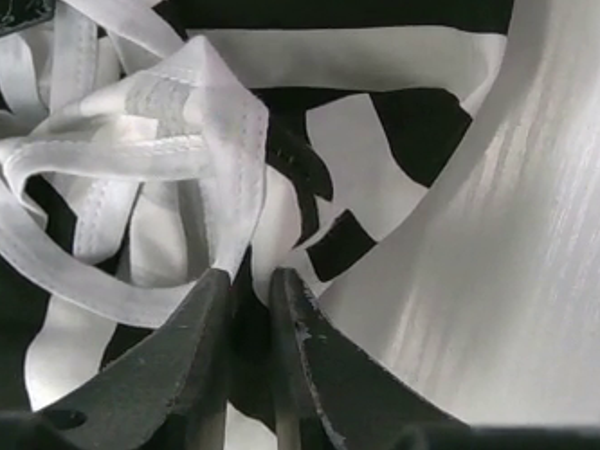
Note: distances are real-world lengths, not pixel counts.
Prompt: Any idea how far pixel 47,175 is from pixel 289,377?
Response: 4.8 inches

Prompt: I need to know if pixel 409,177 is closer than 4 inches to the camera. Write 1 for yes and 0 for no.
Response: 0

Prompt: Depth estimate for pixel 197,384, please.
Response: 3.5 inches

